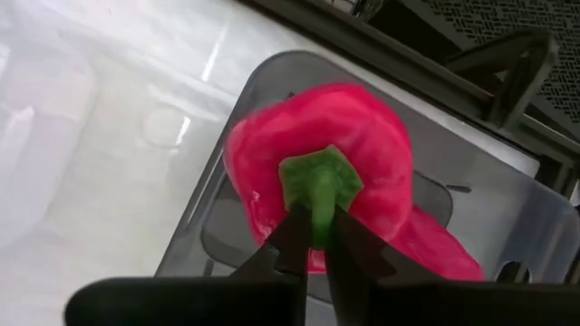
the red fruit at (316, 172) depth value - 11 cm
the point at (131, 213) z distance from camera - 19 cm
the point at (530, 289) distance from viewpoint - 4 cm
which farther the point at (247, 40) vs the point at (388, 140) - the point at (247, 40)
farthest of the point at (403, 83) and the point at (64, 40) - the point at (403, 83)
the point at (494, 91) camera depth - 23 cm
